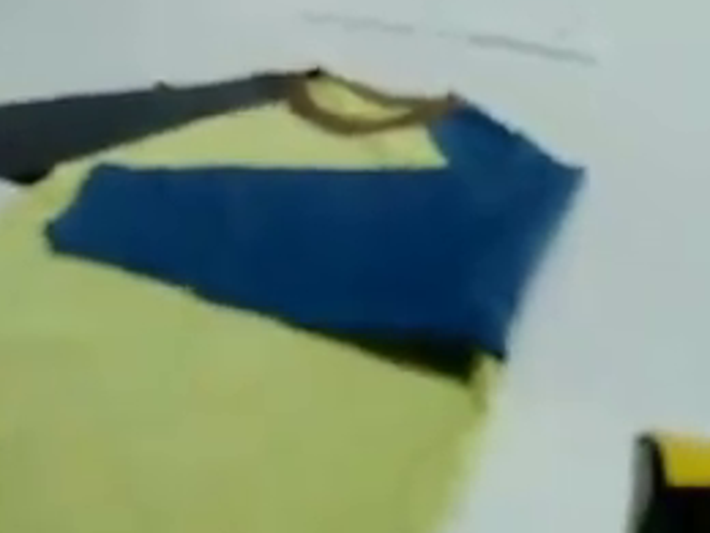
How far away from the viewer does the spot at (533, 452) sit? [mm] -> 224
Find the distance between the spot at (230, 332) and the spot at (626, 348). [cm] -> 19.3
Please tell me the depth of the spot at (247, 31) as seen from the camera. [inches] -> 21.7
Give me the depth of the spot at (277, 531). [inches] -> 8.3
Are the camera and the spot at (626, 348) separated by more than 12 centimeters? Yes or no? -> Yes
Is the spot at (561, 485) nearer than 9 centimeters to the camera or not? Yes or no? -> No
